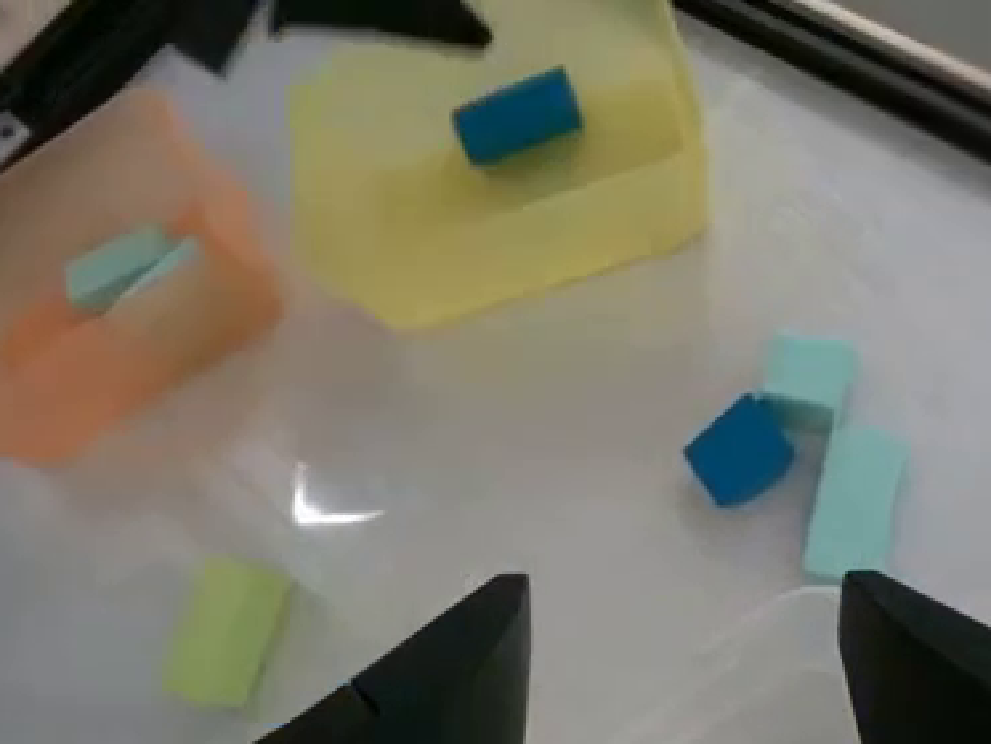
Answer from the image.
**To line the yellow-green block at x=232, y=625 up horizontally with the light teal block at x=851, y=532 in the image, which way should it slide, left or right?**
right

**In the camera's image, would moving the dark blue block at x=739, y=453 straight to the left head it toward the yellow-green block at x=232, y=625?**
yes

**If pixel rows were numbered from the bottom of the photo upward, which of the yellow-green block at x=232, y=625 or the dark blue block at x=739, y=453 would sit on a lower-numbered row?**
the yellow-green block

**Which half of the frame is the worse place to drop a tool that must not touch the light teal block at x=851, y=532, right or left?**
right

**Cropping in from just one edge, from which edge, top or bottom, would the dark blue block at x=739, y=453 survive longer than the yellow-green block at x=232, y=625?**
bottom

